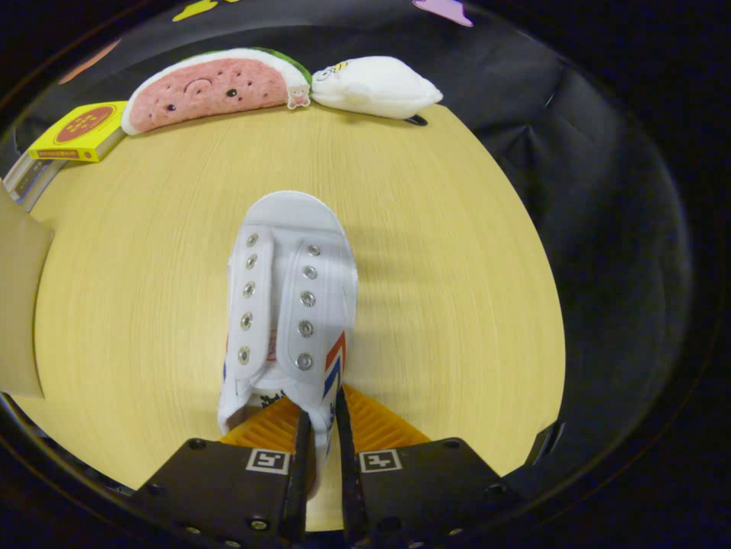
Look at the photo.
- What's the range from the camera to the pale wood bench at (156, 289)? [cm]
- around 14 centimetres
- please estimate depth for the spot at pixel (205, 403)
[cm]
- around 12 centimetres
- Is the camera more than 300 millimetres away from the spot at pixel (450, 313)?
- no
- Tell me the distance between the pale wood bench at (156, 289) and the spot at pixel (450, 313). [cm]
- around 24 centimetres
